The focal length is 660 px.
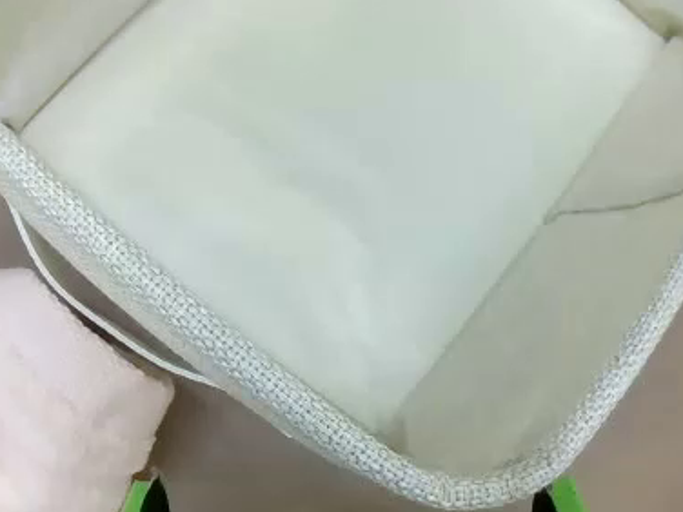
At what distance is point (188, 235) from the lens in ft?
0.83

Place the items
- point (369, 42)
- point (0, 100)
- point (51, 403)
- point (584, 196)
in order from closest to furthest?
1. point (51, 403)
2. point (0, 100)
3. point (584, 196)
4. point (369, 42)

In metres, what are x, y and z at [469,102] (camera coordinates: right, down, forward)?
(0.056, -0.068, 0.284)

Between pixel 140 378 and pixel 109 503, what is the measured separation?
0.139 feet

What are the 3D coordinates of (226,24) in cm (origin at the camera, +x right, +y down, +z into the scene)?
(-5.1, -10.3, 27.8)

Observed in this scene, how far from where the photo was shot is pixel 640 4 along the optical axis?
11.89 inches

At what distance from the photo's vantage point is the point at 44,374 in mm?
166

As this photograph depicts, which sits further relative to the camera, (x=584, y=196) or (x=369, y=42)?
(x=369, y=42)

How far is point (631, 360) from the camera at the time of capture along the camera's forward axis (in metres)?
0.12

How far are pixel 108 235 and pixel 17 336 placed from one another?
6.8 centimetres

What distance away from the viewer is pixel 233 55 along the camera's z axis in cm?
27.5

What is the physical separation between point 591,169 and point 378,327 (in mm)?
117

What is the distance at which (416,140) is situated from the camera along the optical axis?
0.905ft

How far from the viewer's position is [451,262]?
0.869 ft

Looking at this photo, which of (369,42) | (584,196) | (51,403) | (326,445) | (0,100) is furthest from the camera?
(369,42)

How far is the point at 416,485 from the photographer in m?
0.11

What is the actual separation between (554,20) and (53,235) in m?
0.26

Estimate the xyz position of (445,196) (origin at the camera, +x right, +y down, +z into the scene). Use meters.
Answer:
(0.043, -0.025, 0.271)

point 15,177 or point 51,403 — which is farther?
point 51,403

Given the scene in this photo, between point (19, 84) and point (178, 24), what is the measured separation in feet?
0.25

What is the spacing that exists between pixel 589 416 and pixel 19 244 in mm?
223

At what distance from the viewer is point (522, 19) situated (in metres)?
0.30

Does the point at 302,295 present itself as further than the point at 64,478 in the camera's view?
Yes
